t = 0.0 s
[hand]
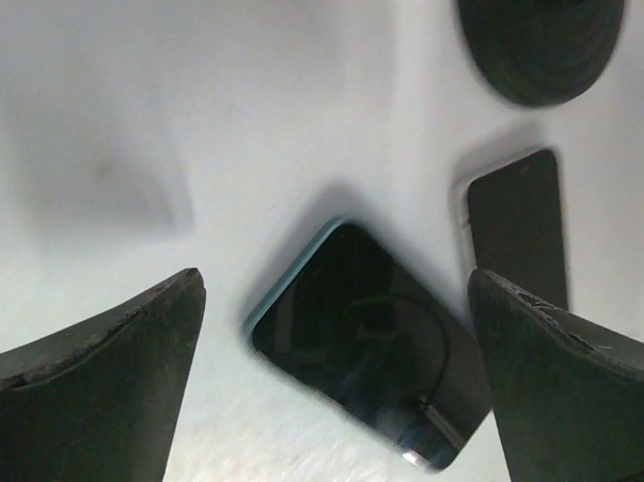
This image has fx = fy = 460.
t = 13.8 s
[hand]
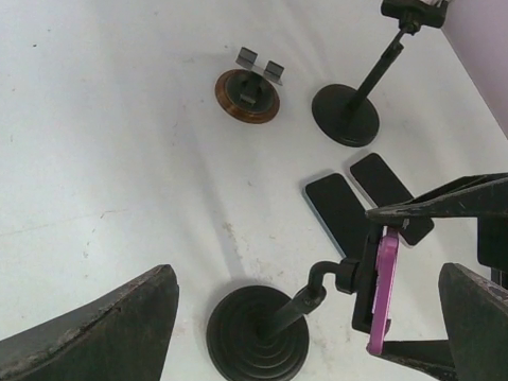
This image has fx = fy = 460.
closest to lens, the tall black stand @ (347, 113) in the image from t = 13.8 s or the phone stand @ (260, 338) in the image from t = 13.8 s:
phone stand
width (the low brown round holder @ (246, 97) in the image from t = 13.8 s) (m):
0.09
